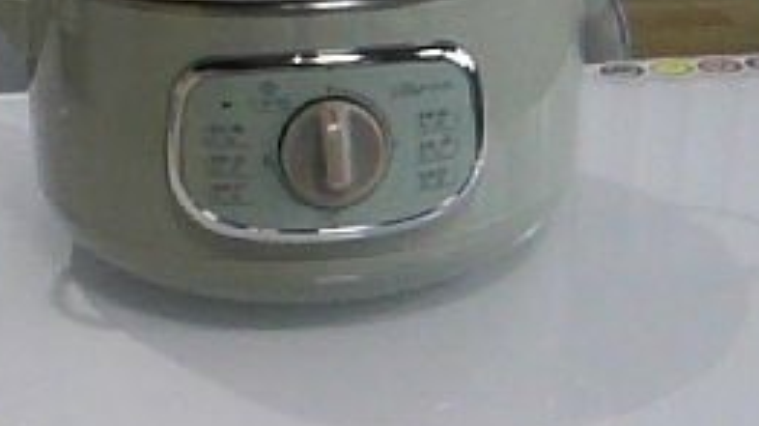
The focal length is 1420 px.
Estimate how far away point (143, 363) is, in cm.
57.5
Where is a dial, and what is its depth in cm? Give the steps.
Position in the image: (334, 146)
Opposite edges: (336, 97), (336, 207)
Span in pixels = 207 - 97 = 110 px
Physical span ~ 4.1 cm
Depth = focal length * physical span / span in pixels = 1420 * 4.1 / 110 = 52.9 cm
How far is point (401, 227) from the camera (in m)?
0.55
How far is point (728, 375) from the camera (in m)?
0.55
